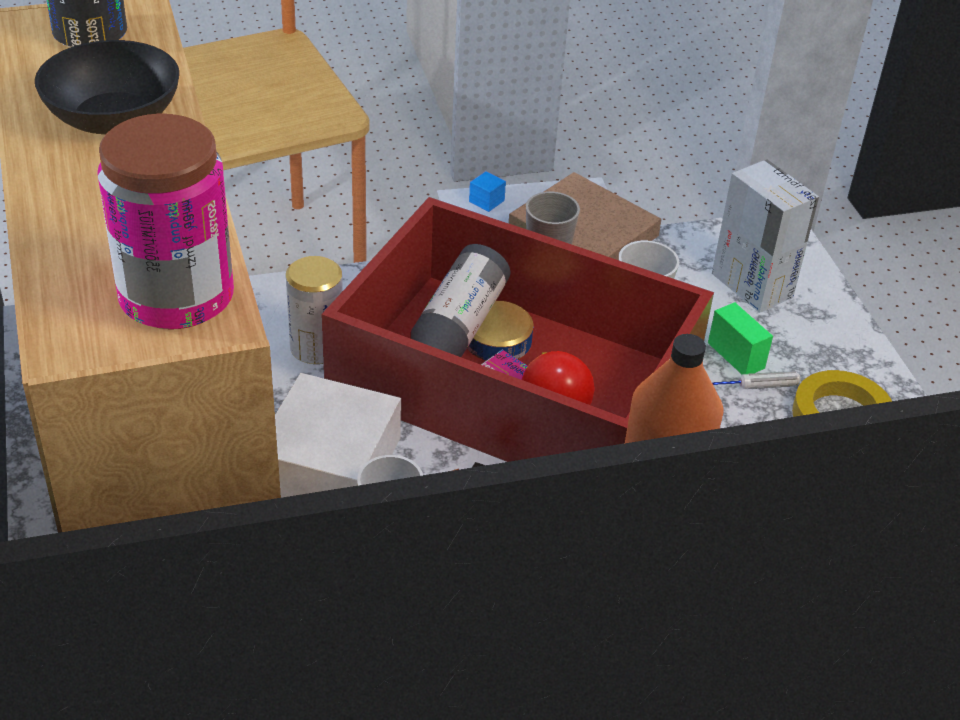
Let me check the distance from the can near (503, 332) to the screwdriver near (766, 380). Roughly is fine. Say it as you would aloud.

One foot.

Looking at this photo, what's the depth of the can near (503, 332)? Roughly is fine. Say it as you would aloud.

Six feet.

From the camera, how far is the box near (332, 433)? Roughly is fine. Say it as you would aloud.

Five feet.

